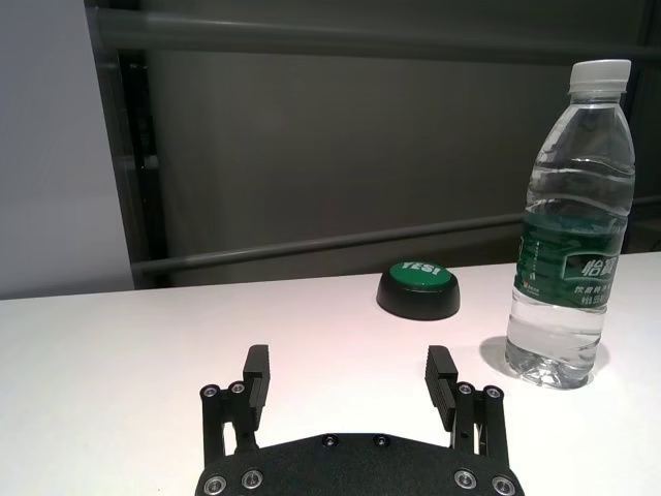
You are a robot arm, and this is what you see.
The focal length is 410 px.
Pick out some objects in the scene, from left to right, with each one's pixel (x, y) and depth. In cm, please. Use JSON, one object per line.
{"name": "green and black button", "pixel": [413, 289], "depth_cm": 38.6}
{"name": "clear plastic water bottle", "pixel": [580, 190], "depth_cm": 25.8}

